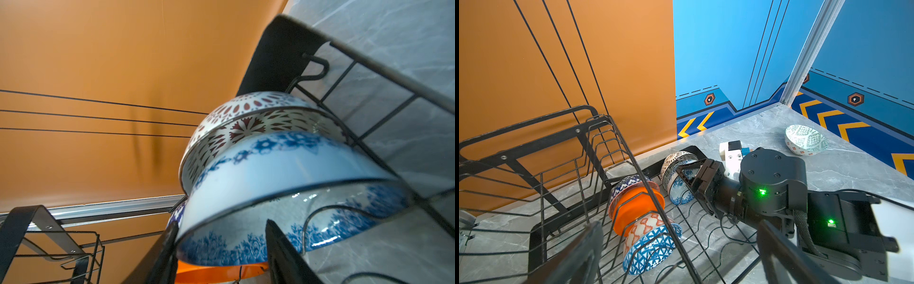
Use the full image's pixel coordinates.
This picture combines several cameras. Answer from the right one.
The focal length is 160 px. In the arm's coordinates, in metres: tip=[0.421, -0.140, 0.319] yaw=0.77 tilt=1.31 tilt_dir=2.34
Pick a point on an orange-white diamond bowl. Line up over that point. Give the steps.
Orange-white diamond bowl: at (649, 226)
Spot straight below the gripper: (679, 259)
Gap right in the picture ≈ -0.052 m
Gap up in the picture ≈ 0.076 m
Picture right, in the arm's axes = (cos(yaw), sin(yaw)) = (cos(0.77), sin(0.77)) = (0.718, 0.696)
Picture up, in the arm's axes = (-sin(yaw), cos(yaw)) = (-0.696, 0.718)
Move = gap right * picture right + gap up * picture up = -0.052 * (0.718, 0.696) + 0.076 * (-0.696, 0.718) = (-0.090, 0.018) m
Goal = tip + move = (0.421, -0.140) + (-0.090, 0.018) = (0.331, -0.122) m
Distance to move = sqrt((-0.090)^2 + 0.018^2) = 0.092 m
Lined up before the move (within 0.02 m)? 0.092 >= 0.02, so no
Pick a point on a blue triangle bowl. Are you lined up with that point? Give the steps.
Blue triangle bowl: at (653, 251)
Spot straight below the gripper: (679, 259)
Gap right in the picture ≈ -0.055 m
Gap up in the picture ≈ 0.067 m
Picture right, in the arm's axes = (cos(yaw), sin(yaw)) = (cos(0.77), sin(0.77)) = (0.718, 0.696)
Picture up, in the arm's axes = (-sin(yaw), cos(yaw)) = (-0.696, 0.718)
Move = gap right * picture right + gap up * picture up = -0.055 * (0.718, 0.696) + 0.067 * (-0.696, 0.718) = (-0.086, 0.010) m
Goal = tip + move = (0.421, -0.140) + (-0.086, 0.010) = (0.335, -0.130) m
Distance to move = sqrt((-0.086)^2 + 0.010^2) = 0.087 m
Lined up (within 0.02 m)? 0.087 >= 0.02, so no
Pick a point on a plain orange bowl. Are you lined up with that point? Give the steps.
Plain orange bowl: at (638, 206)
Spot straight below the gripper: (679, 259)
Gap right in the picture ≈ -0.081 m
Gap up in the picture ≈ 0.118 m
Picture right, in the arm's axes = (cos(yaw), sin(yaw)) = (cos(0.77), sin(0.77)) = (0.718, 0.696)
Picture up, in the arm's axes = (-sin(yaw), cos(yaw)) = (-0.696, 0.718)
Move = gap right * picture right + gap up * picture up = -0.081 * (0.718, 0.696) + 0.118 * (-0.696, 0.718) = (-0.140, 0.028) m
Goal = tip + move = (0.421, -0.140) + (-0.140, 0.028) = (0.281, -0.112) m
Distance to move = sqrt((-0.140)^2 + 0.028^2) = 0.143 m
Lined up (within 0.02 m)? 0.143 >= 0.02, so no
